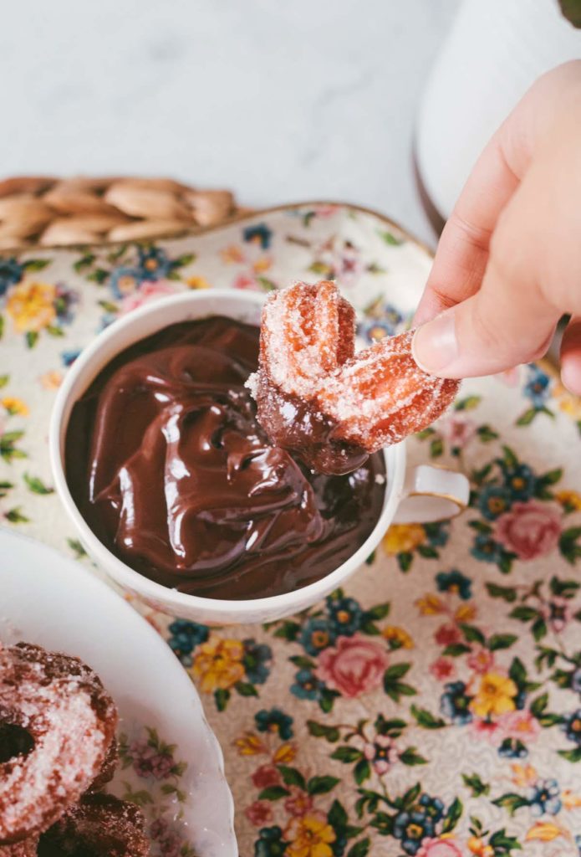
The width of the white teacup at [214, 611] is 88 millimeters.
